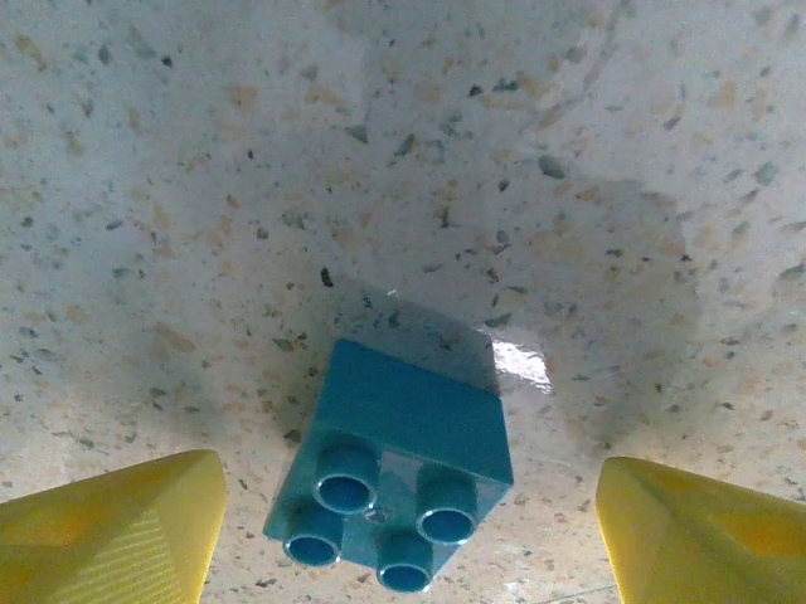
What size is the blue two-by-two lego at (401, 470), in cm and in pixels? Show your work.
Actual span ~ 3.6 cm
Endpoints: (365, 565), (439, 373)
Apparent span = sqrt((439 - 365)**2 + (565 - 373)**2) = 206 px
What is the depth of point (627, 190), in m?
0.07
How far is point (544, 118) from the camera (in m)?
0.06
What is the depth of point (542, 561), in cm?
11.4
